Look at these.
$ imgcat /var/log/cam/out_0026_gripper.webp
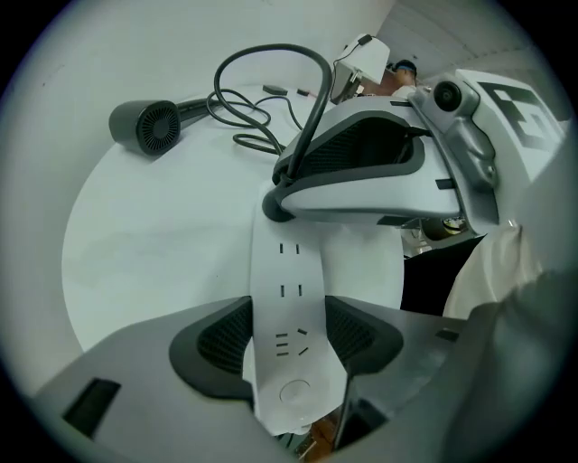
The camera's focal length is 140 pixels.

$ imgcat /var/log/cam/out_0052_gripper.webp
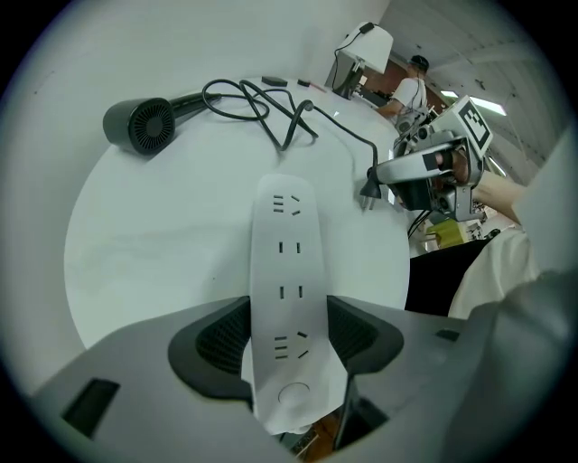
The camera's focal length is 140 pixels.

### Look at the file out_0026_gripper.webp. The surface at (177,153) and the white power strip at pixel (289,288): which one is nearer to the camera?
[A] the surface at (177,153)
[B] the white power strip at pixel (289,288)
B

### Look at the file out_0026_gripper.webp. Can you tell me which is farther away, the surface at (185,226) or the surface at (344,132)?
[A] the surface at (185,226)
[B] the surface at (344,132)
A

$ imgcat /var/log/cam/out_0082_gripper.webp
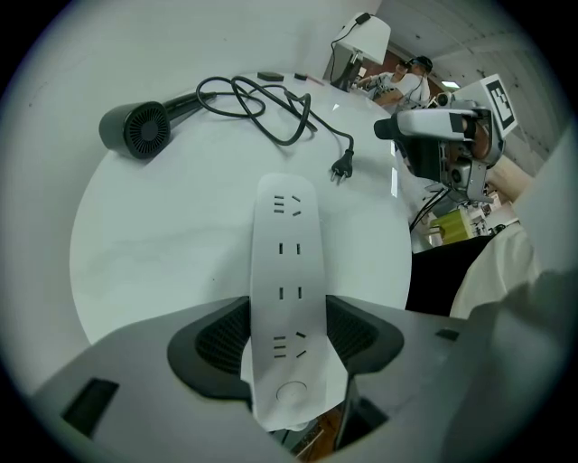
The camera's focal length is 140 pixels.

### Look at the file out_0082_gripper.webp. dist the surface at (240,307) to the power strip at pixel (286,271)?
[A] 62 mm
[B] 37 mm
B

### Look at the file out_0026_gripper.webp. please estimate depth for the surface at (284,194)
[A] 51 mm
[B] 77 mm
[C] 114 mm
B

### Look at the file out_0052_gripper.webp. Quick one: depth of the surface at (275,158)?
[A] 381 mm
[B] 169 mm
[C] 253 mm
B

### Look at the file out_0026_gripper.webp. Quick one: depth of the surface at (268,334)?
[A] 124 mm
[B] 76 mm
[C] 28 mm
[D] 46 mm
B

